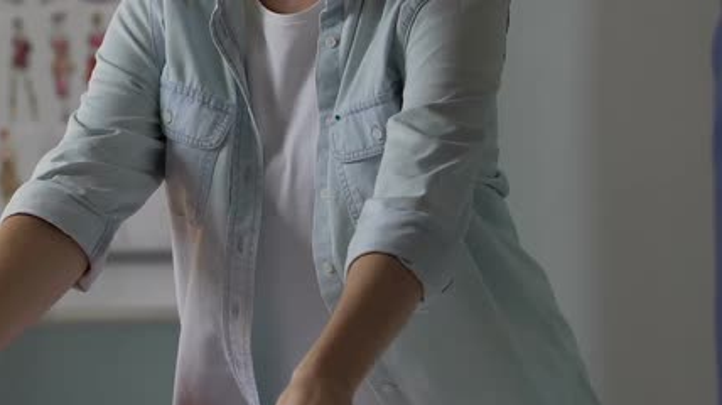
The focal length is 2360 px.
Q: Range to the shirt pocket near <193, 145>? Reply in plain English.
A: From the lens, the shirt pocket near <193, 145> is about 2.62 m away.
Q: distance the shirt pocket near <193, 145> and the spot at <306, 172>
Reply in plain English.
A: From the shirt pocket near <193, 145> to the spot at <306, 172> it is 0.14 m.
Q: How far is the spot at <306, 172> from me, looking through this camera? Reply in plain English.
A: The spot at <306, 172> lies at roughly 2.57 m from the camera.
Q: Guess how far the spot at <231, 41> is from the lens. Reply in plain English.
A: Along the camera's viewing axis, the spot at <231, 41> is 2.60 m out.
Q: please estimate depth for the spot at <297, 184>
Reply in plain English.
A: In camera coordinates, the spot at <297, 184> has a depth of 2.58 m.
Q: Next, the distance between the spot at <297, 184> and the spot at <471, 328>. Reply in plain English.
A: The spot at <297, 184> and the spot at <471, 328> are 0.24 m apart.
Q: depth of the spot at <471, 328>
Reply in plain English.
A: Relative to the camera, the spot at <471, 328> sits at a depth of 2.55 m.
